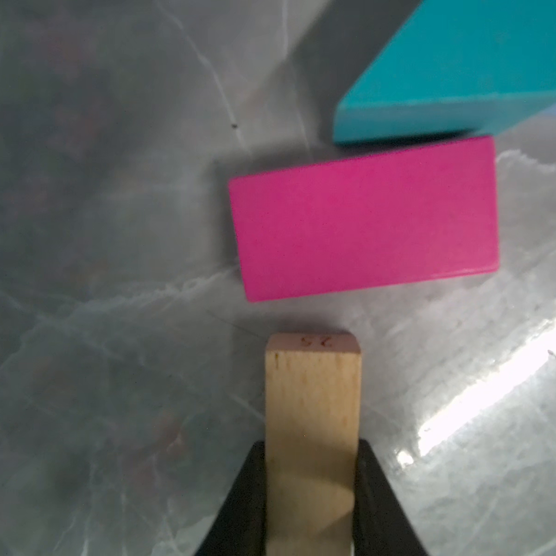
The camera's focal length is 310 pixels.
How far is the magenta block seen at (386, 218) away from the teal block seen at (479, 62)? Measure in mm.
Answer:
~31 millimetres
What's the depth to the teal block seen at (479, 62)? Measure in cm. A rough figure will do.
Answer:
~5 centimetres
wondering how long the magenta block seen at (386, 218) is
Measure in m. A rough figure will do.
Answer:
~0.06 metres
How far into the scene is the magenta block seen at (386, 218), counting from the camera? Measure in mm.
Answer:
~72 millimetres
